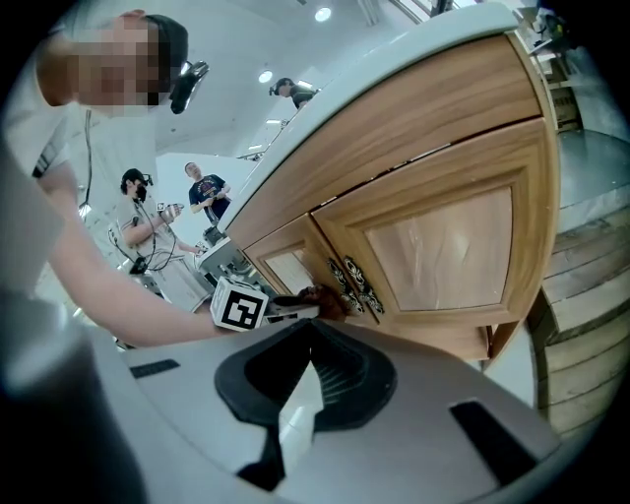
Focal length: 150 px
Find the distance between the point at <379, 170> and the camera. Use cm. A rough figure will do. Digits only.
13
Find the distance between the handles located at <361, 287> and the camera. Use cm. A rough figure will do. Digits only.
24
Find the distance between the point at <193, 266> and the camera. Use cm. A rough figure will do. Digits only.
97
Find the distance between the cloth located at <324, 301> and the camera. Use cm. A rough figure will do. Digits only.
29
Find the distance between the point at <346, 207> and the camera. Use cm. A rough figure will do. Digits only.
17
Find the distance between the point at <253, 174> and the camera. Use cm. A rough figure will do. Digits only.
20
